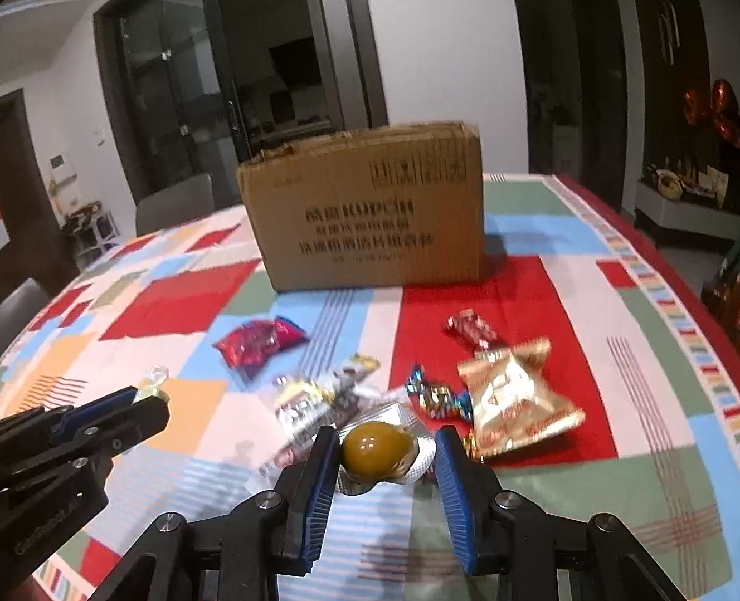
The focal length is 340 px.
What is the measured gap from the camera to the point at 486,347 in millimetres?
240

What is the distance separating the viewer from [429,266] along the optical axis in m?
0.334

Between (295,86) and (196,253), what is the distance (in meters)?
3.617

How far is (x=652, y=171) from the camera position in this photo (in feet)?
5.310

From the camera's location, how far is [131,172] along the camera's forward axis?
162.9 centimetres

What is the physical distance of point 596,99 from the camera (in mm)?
2249

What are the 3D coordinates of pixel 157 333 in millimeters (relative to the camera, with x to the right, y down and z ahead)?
(-273, 35, 380)

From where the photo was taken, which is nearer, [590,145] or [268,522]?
[268,522]

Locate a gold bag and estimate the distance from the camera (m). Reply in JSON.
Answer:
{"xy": [515, 398], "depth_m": 0.178}

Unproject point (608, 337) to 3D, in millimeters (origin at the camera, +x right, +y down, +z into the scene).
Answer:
(203, 26, 242)

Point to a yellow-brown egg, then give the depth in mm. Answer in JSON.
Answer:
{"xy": [375, 448], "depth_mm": 106}

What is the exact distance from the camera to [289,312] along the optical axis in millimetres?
355

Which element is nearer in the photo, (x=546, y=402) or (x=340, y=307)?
(x=546, y=402)

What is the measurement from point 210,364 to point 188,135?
5.970 ft

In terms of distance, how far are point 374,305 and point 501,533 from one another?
0.282m

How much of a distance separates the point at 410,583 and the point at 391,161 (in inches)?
11.82

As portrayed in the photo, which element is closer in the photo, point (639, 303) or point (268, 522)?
point (268, 522)

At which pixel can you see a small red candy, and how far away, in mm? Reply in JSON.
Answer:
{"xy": [470, 328], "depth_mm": 261}

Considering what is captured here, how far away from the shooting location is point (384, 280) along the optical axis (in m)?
0.354

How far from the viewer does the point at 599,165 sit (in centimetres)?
249.7
